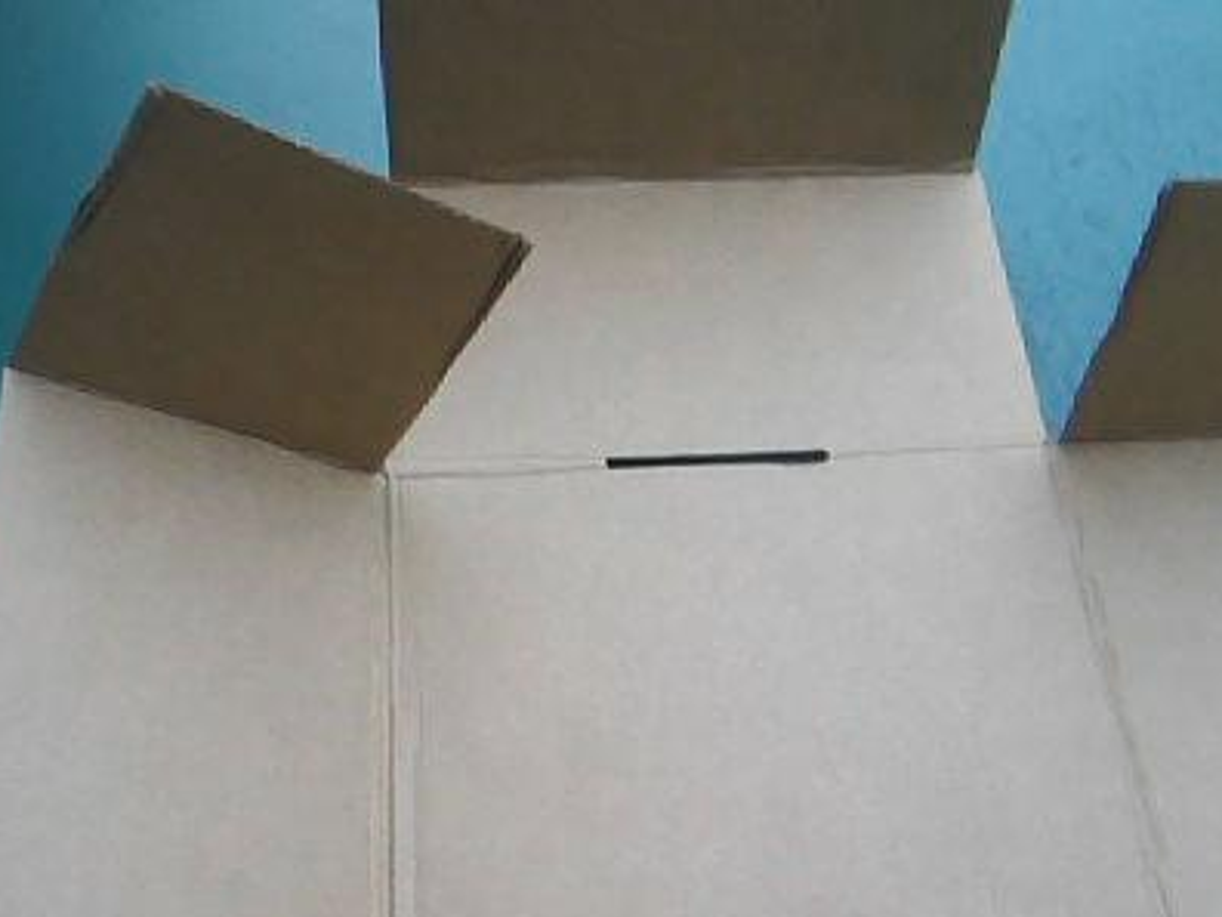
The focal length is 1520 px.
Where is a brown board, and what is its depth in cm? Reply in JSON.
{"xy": [251, 285], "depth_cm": 36.3}
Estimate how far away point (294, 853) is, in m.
0.358
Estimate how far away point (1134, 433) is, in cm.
41.3
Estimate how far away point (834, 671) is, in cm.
38.2
